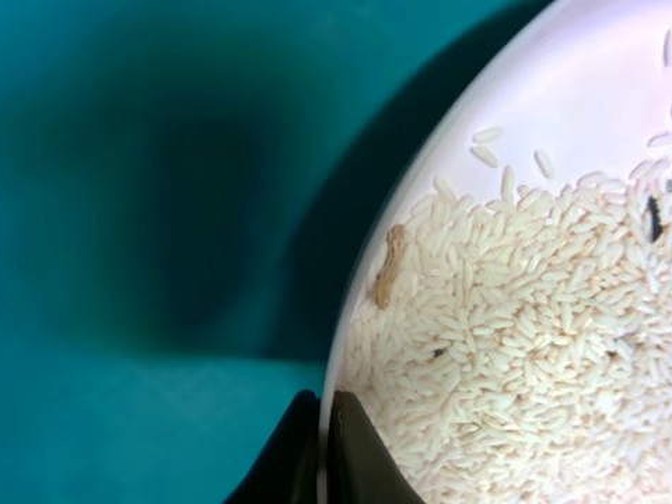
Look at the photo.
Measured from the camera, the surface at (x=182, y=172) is 96 mm away.
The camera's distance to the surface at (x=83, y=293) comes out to 98 mm.
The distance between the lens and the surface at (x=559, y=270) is 105 mm.
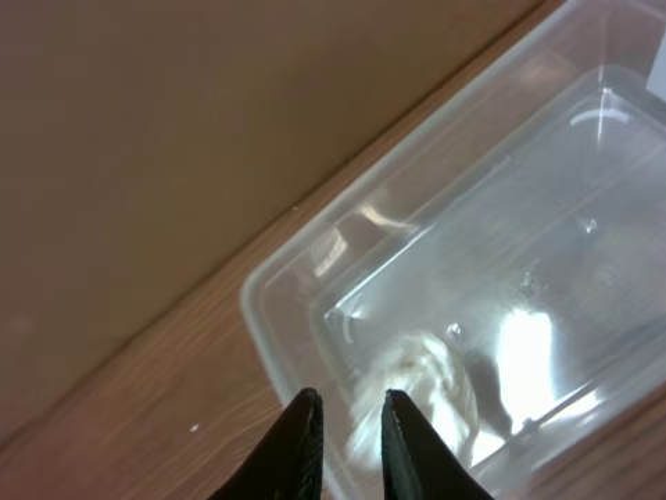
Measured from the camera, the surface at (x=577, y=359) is 290 mm away.
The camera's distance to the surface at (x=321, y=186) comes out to 434 mm.
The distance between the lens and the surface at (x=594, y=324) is 291 mm.
